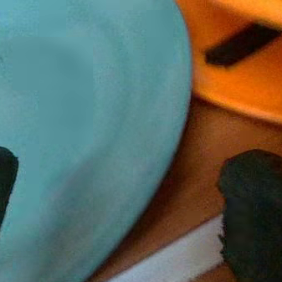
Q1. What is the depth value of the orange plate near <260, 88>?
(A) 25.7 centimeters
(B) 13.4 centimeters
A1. B

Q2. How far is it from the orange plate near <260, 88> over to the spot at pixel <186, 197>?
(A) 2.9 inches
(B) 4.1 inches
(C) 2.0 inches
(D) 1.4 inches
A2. C

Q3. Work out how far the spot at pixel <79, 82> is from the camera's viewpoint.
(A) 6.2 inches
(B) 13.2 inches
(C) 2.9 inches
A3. A

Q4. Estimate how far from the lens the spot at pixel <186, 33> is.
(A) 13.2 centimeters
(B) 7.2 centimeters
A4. A

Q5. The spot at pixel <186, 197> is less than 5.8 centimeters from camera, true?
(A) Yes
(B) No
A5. B

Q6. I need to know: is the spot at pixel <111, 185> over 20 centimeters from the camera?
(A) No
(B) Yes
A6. A

